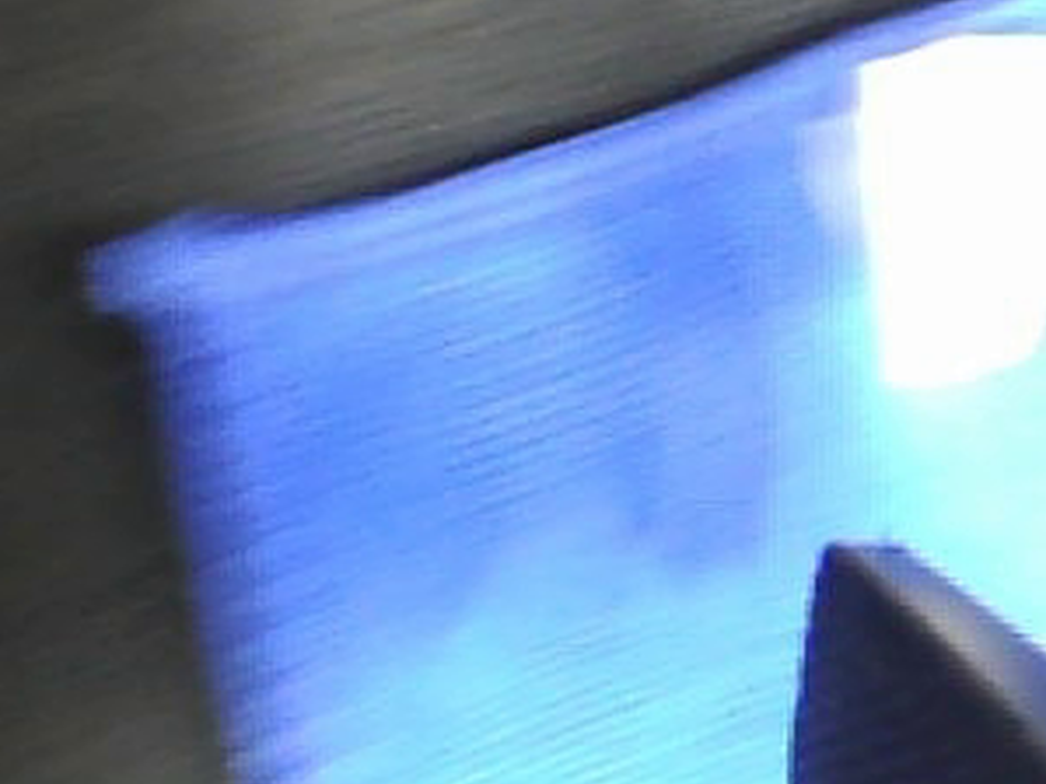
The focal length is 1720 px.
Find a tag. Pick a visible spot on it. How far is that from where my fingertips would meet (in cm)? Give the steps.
Where the fingertips would meet: at (324, 675), depth ~ 12.1 cm
Tag: at (998, 194), depth ~ 14.8 cm
Ahead = object depth - fingertip depth = 14.8 - 12.1 = 2.7 cm
Right of the fingertips ~ 5.8 cm
Down from the fingertips ~ -3.4 cm
Total distance = sqrt(ahead**2 + right**2 + down**2) = sqrt(2.7**2 + 5.8**2 + (-3.4)**2) = 7.2 cm
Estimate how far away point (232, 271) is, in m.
0.13
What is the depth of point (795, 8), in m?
0.14
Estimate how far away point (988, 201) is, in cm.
14.8
